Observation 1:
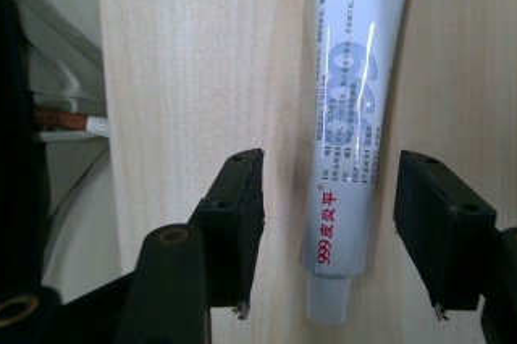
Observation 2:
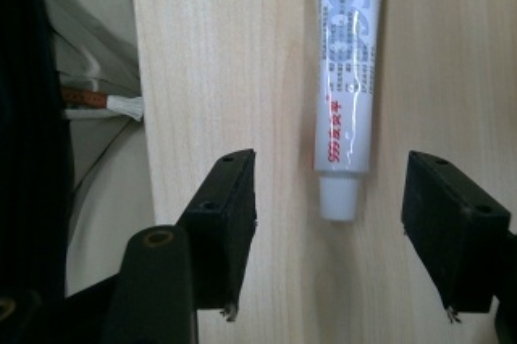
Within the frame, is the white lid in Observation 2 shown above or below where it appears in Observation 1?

above

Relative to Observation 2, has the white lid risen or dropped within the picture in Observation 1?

dropped

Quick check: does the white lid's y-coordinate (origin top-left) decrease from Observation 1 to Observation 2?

yes

